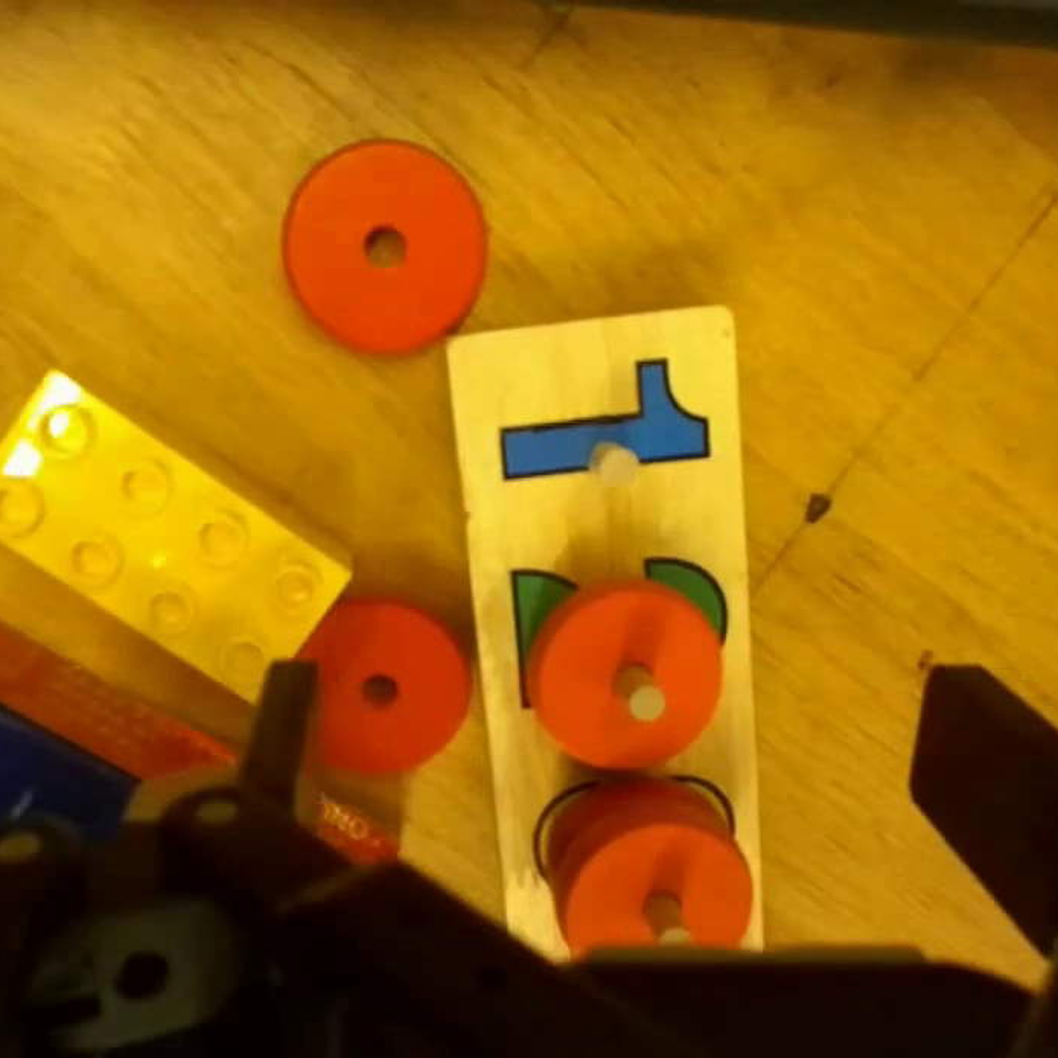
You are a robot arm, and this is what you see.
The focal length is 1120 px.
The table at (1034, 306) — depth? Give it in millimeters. 215mm.
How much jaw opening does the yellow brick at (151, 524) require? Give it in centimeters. 3.1cm.
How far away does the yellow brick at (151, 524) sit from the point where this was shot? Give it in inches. 7.7in.
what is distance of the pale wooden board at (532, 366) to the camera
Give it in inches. 7.8in.
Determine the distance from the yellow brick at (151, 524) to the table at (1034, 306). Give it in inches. 6.8in.
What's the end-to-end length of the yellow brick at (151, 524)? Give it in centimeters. 6.2cm.
